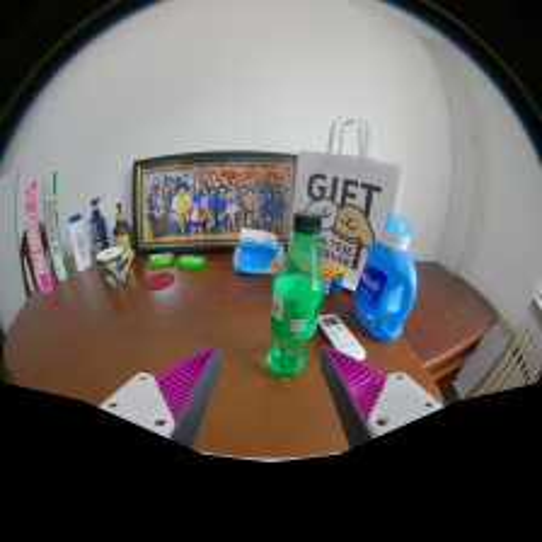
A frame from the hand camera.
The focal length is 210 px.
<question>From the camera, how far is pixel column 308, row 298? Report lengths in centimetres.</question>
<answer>23.1cm</answer>
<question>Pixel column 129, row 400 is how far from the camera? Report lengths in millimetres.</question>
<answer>66mm</answer>
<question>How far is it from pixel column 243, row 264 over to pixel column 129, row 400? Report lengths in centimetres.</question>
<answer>52.6cm</answer>
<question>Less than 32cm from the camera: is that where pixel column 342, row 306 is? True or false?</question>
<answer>false</answer>
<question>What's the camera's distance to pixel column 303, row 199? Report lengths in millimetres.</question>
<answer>586mm</answer>
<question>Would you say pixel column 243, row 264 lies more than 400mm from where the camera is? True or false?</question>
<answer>true</answer>
